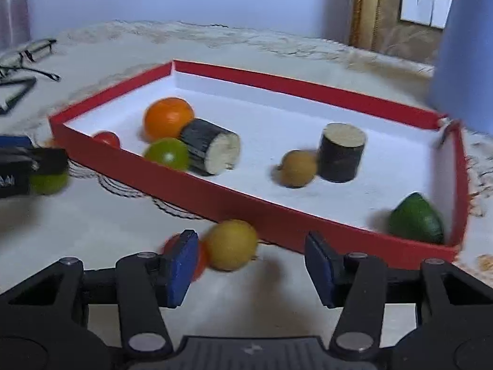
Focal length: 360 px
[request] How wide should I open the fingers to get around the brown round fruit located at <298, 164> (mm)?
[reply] 27
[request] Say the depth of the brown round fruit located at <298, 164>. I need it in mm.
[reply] 245
